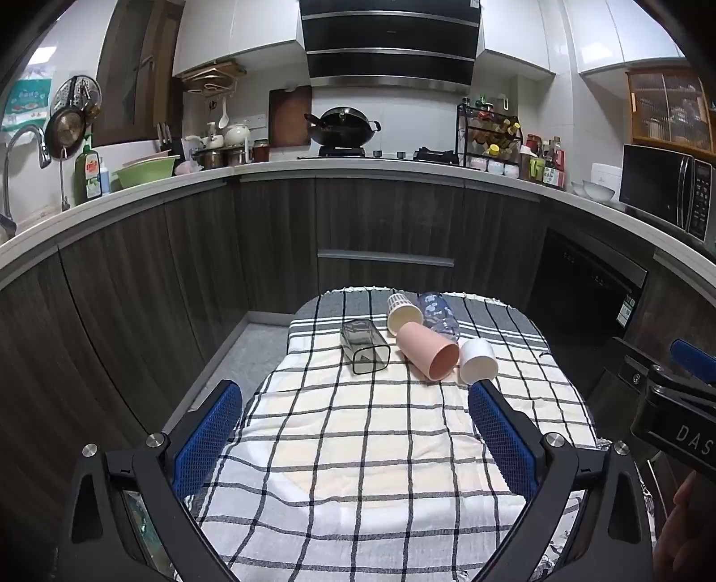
Input: Tell me if the cream cup at (x=404, y=313) is nearer to the camera than 1000 millimetres. Yes or no?
Output: yes
Input: I'd like the distance from the camera to the pink cup at (x=428, y=352). Answer in mm. Just the number.
Output: 418
Input: Give me the range from the camera to the white counter at (x=358, y=168). Answer in mm. Just the number.
Output: 941
Input: How far off is the checked cloth at (x=358, y=448) from the white counter at (x=358, y=168) in mm? Just the number.
Output: 928
